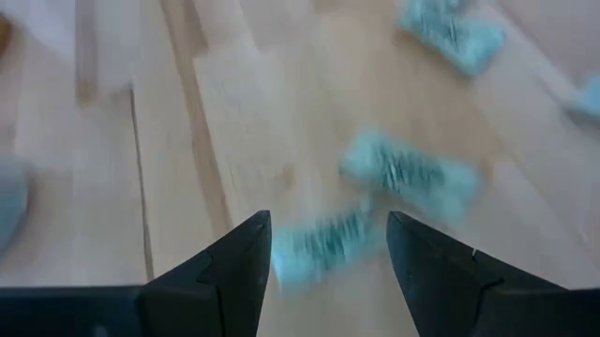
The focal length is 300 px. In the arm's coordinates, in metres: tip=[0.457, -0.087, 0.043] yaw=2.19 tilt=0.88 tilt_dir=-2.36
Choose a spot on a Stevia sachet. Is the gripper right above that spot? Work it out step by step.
Stevia sachet: at (324, 245)
Spot straight below the gripper: (336, 238)
Error right in the image ~ -0.005 m
Error up in the image ~ -0.003 m
Image right, in the arm's axes = (cos(yaw), sin(yaw)) = (cos(2.19), sin(2.19)) = (-0.580, 0.814)
Image up, in the arm's axes = (-sin(yaw), cos(yaw)) = (-0.814, -0.580)
Move = error right * image right + error up * image up = -0.005 * (-0.580, 0.814) + (-0.003) * (-0.814, -0.580) = (0.005, -0.002) m
Target = tip + move = (0.457, -0.087) + (0.005, -0.002) = (0.462, -0.089) m
Distance to move = sqrt(0.005**2 + (-0.002)**2) = 0.005 m
Lined up (within 0.02 m)? 0.005 < 0.02, so yes
